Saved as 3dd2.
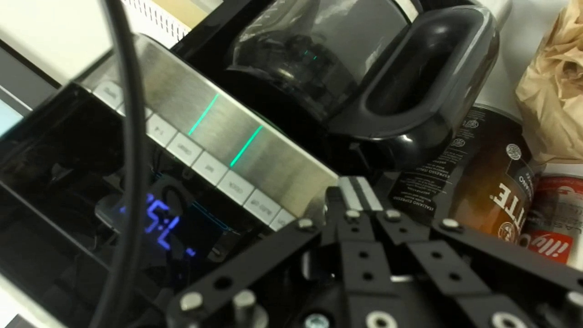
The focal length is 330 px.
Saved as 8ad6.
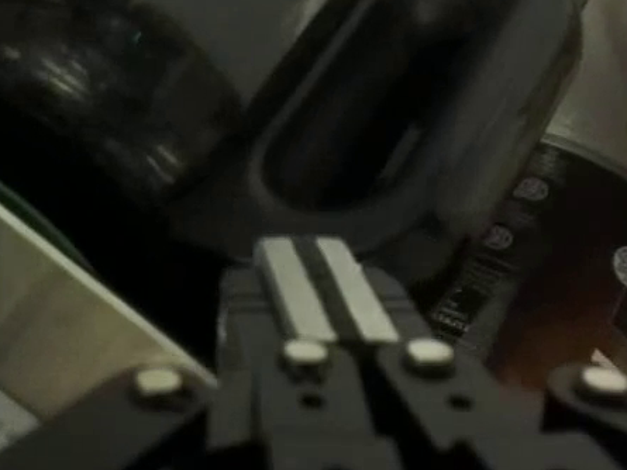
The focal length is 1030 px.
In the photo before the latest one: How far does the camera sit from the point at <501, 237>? It's roughly 33.5 cm from the lens.
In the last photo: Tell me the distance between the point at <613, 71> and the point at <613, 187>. roughly 5.2 cm
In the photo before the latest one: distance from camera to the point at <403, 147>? The depth is 18.4 cm.
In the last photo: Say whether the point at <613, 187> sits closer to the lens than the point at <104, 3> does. no
